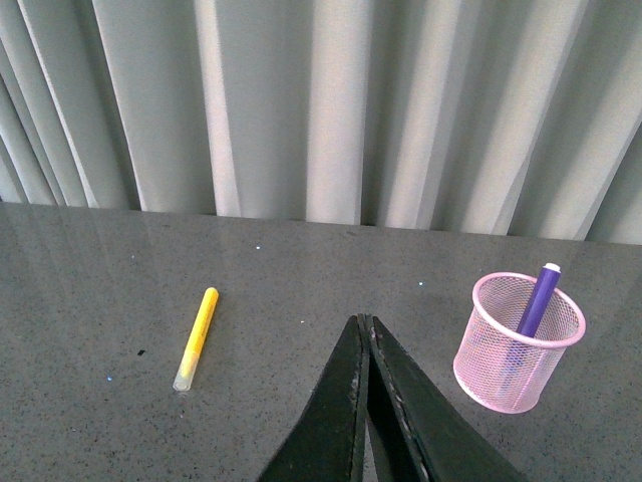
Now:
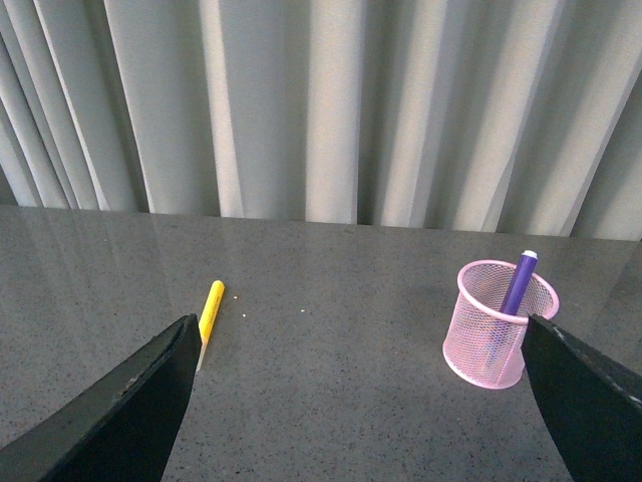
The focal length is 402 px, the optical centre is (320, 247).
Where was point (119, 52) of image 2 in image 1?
[106, 39]
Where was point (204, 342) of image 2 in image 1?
[195, 358]
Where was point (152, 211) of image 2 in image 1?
[144, 209]
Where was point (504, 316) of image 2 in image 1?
[524, 339]
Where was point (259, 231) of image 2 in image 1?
[256, 232]
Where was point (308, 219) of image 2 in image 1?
[309, 219]
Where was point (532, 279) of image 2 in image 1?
[554, 295]
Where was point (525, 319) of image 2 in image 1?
[549, 343]
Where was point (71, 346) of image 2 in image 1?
[51, 361]
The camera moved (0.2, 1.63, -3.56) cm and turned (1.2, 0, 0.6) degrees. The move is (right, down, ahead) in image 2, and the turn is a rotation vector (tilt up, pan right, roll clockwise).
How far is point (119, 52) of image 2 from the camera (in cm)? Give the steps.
Same point in image 1: (106, 39)
Lens distortion: small
Corrected for the turn = (106, 39) rotated by (-1.2, 0, -0.6) degrees = (106, 52)
Parallax in x = 106 − 119 = -13 px
Pixels from centre = 106 − 320 = -214 px
Depth = (focal length × move right − pixels from centre × move ahead) / parallax = (402 × 0.2 − (-214) × (-3.56)) / (-13) = (80.4 − 761.84) / (-13) = -681.44 / (-13) = 52.4 cm
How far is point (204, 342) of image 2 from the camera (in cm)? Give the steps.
Same point in image 1: (195, 358)
Lens distortion: small
Corrected for the turn = (195, 358) rotated by (-1.2, 0, -0.6) degrees = (195, 368)
Parallax in y = 368 − 342 = 26 px
Pixels from centre = 368 − 247 = 121 px
Depth = (focal length × move down − pixels from centre × move ahead) / parallax = (402 × 1.63 − 121 × (-3.56)) / 26 = (655.26 − (-430.76)) / 26 = 1086.02 / 26 = 41.8 cm
